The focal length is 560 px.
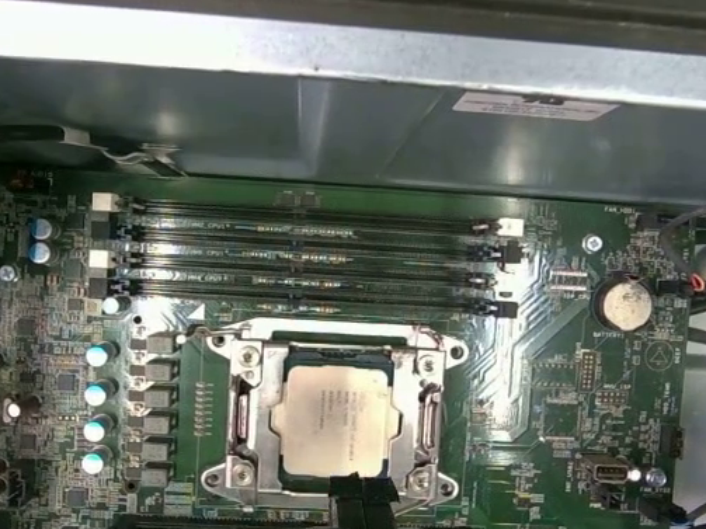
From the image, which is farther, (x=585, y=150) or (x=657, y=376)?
(x=657, y=376)

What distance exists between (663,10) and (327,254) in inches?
6.21

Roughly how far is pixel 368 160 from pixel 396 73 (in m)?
0.11

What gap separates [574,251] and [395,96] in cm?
14.7

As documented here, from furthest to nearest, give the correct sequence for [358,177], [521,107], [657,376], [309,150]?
[657,376], [358,177], [309,150], [521,107]

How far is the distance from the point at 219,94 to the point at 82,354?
0.14 metres

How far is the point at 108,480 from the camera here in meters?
0.21

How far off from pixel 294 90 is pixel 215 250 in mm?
108

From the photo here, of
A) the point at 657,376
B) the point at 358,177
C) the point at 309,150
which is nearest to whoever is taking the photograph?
the point at 309,150

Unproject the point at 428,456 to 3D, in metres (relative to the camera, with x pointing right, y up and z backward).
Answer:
(0.030, -0.077, -0.221)

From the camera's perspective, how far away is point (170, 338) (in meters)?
0.21

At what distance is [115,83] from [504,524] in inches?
8.53

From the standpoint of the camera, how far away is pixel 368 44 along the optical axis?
70 mm

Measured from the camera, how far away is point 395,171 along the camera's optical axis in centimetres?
19.3

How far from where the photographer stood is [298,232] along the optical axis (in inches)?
8.64

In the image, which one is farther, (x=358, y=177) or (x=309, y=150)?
(x=358, y=177)

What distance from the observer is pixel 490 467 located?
22.8 centimetres

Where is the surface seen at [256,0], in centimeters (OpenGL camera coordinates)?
(-1.2, 3.3, -6.9)

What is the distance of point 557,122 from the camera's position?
126 millimetres

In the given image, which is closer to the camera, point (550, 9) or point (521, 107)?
point (550, 9)

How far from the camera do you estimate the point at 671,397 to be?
0.771 feet

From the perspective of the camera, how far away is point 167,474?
0.693 ft

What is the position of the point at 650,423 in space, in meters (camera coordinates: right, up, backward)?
(0.125, -0.067, -0.234)
